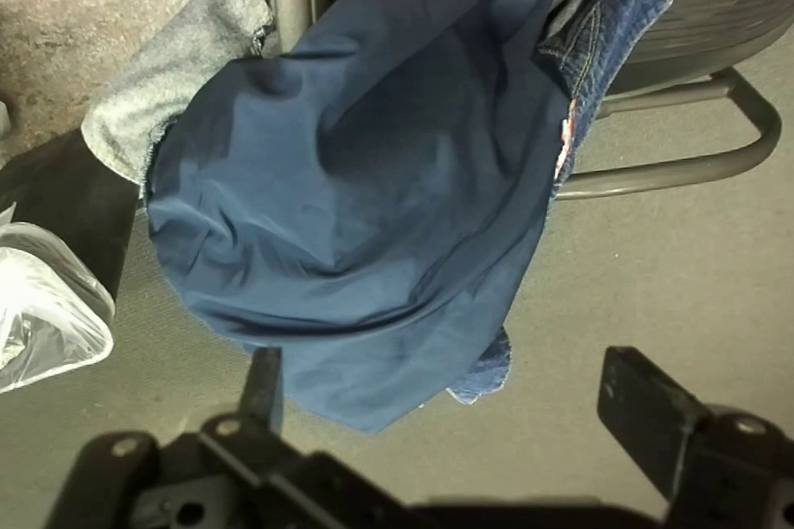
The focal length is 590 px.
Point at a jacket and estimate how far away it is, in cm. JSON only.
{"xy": [339, 209], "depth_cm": 29.5}
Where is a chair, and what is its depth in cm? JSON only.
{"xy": [701, 40], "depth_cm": 70.3}
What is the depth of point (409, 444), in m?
2.175
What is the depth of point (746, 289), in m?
1.652
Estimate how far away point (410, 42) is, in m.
0.318
